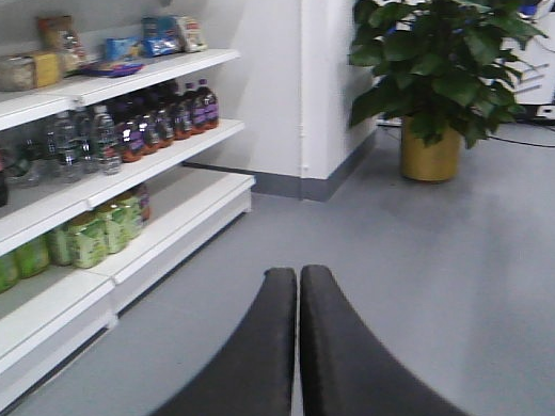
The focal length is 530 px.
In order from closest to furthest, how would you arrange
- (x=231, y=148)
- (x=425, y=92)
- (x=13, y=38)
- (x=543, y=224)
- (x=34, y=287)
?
(x=34, y=287)
(x=13, y=38)
(x=543, y=224)
(x=425, y=92)
(x=231, y=148)

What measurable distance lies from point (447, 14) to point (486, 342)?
146.5cm

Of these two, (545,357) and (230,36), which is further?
(230,36)

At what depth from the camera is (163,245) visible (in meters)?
1.84

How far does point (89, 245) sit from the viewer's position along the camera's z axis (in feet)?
5.46

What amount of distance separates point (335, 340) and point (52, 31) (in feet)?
5.99

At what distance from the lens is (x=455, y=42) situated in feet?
7.57

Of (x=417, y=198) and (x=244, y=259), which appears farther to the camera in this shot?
(x=417, y=198)

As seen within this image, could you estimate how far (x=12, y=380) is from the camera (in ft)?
3.98

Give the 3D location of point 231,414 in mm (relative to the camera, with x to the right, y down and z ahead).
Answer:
(-6, 25, 66)

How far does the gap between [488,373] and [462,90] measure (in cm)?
124.0

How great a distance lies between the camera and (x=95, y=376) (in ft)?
4.33

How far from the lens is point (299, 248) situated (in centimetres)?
207.9

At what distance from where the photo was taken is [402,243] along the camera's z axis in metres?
2.07

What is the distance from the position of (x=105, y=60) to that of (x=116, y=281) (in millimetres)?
802

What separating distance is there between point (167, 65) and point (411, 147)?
1289 mm

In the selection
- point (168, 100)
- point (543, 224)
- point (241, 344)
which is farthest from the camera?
point (543, 224)

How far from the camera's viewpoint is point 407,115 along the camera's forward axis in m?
2.50

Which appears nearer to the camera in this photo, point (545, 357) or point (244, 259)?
point (545, 357)

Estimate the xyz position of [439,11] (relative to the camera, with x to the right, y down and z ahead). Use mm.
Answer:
(719, -878, 2294)

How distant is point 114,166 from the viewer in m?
1.74

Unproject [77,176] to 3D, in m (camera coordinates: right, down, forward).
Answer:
(-0.634, -0.101, 1.699)

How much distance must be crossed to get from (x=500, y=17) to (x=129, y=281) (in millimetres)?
1808
